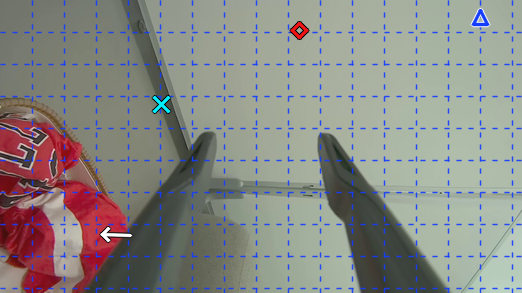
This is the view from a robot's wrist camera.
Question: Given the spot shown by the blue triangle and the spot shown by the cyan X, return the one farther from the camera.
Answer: the spot shown by the cyan X

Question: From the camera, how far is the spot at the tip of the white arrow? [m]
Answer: 0.389 meters

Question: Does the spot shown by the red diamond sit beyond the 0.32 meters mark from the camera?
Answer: yes

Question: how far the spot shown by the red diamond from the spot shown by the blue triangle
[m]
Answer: 0.392 meters

